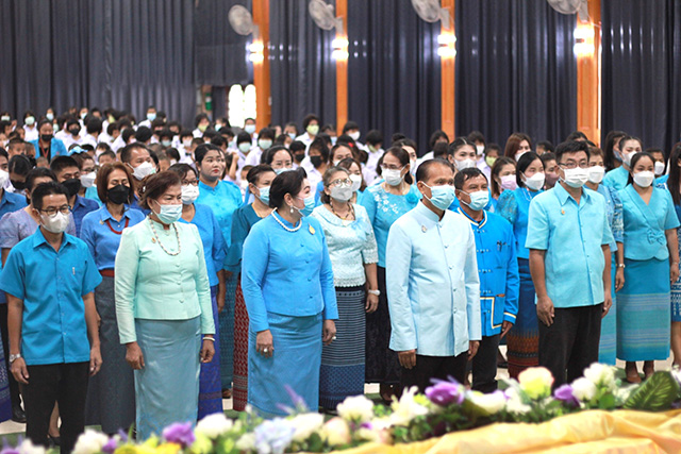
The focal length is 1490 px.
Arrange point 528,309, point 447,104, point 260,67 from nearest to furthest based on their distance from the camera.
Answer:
point 528,309
point 447,104
point 260,67

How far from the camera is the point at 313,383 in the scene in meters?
7.13

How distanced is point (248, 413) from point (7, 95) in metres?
28.8

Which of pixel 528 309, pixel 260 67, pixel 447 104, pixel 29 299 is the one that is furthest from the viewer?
pixel 260 67

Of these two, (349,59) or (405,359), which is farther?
(349,59)

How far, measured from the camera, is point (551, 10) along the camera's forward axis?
19171 millimetres

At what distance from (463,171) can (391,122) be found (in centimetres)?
1666

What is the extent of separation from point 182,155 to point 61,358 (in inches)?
453

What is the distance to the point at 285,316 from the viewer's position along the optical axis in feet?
22.6

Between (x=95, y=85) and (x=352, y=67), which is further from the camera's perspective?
(x=95, y=85)

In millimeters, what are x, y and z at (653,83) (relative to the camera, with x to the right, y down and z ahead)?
(3566, -1635, 16914)

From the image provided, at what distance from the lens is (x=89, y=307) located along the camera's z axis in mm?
6555

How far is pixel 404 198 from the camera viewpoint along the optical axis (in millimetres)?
8768

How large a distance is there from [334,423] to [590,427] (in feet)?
2.50

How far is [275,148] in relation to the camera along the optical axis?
373 inches

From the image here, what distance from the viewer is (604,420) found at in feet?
13.7

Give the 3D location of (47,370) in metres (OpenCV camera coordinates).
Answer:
(-1.24, 0.61, 6.31)

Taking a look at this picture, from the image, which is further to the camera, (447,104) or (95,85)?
(95,85)

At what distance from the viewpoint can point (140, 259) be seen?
21.5ft

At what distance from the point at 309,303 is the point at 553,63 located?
1297cm

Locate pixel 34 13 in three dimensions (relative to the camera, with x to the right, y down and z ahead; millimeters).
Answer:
(-6440, -4502, 31292)

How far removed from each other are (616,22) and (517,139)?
6.49 m

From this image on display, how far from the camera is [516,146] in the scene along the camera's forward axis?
1138 cm
